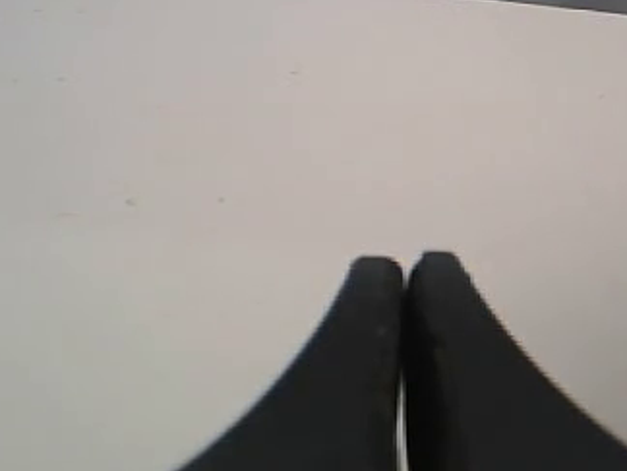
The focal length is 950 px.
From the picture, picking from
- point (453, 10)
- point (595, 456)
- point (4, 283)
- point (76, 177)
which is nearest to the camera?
point (595, 456)

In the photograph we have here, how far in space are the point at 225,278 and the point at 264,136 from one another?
117 millimetres

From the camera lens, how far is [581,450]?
0.07 m

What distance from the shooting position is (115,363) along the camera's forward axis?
38.8 cm

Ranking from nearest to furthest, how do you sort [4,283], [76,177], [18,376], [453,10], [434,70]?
[18,376] < [4,283] < [76,177] < [434,70] < [453,10]

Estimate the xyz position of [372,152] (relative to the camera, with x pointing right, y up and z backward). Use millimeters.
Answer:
(32, 44, -511)

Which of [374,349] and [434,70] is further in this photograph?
[434,70]

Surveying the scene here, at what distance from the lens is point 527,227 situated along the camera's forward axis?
460 mm

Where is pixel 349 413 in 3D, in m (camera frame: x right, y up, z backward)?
(0.003, -0.014, -0.081)

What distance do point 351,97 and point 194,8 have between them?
6.16 inches

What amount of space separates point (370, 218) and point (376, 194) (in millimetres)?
19

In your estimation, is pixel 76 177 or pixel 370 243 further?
pixel 76 177

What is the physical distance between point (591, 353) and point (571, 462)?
0.34 meters

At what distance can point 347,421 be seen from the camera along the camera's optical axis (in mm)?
80

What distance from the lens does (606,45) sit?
0.62 meters

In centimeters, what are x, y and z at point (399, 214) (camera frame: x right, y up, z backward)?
(4.2, 1.0, -46.6)

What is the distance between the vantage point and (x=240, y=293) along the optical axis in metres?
0.42

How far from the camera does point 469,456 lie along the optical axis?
0.242 ft

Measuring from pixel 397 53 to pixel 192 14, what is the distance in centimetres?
14.3

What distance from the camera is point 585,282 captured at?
430 mm

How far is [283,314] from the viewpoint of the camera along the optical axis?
41.1cm

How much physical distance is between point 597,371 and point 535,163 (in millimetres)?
149

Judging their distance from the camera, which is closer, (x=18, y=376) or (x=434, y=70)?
(x=18, y=376)
